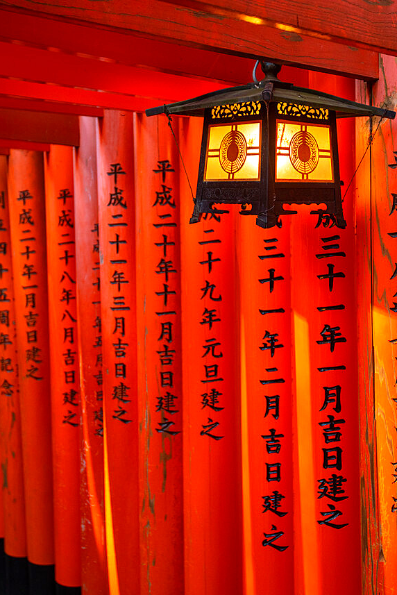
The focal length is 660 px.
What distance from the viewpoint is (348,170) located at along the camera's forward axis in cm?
342

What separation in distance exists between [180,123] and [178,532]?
2732 millimetres

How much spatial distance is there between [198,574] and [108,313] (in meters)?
1.93

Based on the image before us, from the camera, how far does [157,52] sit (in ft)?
10.5

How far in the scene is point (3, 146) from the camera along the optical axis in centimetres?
541

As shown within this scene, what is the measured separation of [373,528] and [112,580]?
2.47 meters

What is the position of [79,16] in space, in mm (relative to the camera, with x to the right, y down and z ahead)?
(-396, -935, 2208)

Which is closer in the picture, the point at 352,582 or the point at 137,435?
the point at 352,582

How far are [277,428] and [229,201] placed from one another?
1.52 metres

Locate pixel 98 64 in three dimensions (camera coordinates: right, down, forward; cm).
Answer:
(-52, -122, 347)

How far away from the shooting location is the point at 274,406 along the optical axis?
3.73m

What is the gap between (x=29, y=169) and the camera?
6.09 meters

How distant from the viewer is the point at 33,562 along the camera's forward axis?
6193 mm

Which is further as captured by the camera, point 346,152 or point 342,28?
point 346,152

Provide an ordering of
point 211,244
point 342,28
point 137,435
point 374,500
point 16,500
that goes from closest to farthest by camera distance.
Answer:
point 342,28 < point 374,500 < point 211,244 < point 137,435 < point 16,500

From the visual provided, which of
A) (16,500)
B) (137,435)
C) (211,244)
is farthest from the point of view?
(16,500)

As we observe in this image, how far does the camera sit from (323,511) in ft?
11.4

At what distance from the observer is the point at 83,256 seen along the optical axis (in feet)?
17.6

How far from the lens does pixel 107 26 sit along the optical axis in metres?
2.30

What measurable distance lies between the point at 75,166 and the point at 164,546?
120 inches

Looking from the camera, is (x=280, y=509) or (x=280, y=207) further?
(x=280, y=509)

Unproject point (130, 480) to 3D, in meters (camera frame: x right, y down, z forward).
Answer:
(-0.51, 1.37, 4.91)

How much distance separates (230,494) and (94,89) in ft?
8.46
